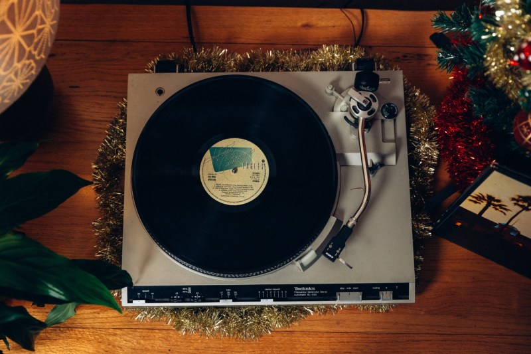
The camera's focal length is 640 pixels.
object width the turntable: 42.3 centimeters.
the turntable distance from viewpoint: 97.3 centimeters.
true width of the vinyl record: 30.2 centimeters.
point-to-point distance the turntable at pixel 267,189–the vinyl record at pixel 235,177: 5.8 centimeters.
